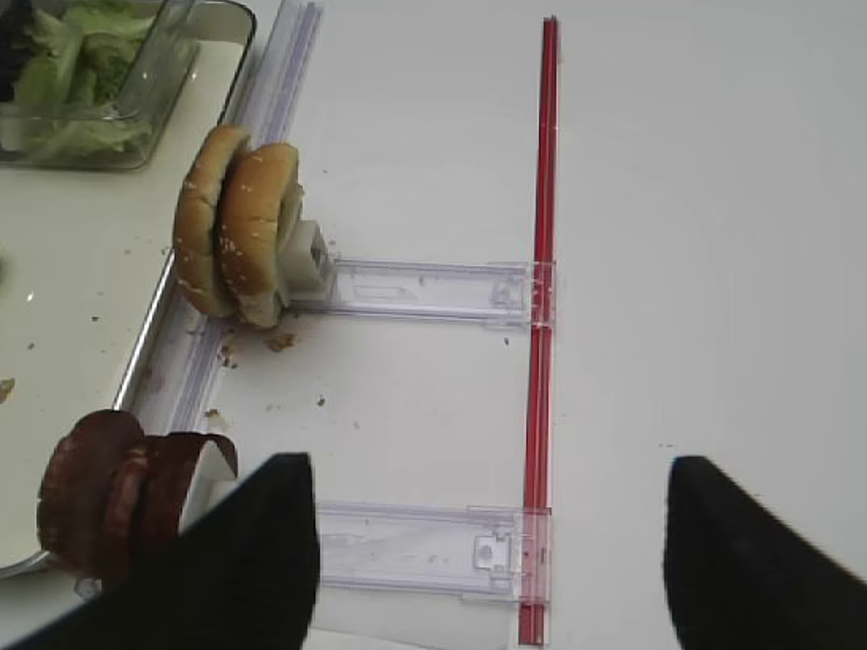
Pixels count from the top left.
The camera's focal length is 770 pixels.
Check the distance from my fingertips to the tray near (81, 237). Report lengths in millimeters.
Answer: 378 millimeters
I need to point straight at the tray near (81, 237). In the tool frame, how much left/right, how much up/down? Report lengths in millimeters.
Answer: 219 millimeters to the left, then 48 millimeters down
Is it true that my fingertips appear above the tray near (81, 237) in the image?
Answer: no
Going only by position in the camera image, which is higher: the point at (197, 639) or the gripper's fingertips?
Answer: the gripper's fingertips
